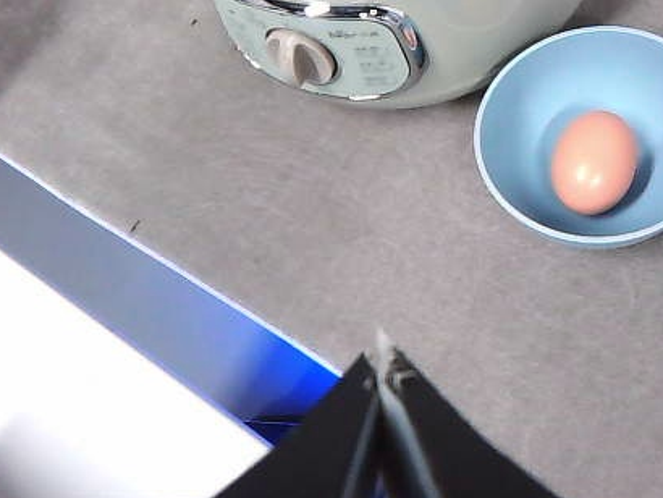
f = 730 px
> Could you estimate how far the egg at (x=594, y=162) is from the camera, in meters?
0.364m.
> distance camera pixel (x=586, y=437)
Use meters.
Roughly 0.357m from the viewpoint.
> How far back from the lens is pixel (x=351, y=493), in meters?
That's 0.092m.
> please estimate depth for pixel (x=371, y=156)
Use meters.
It's about 0.447m away.
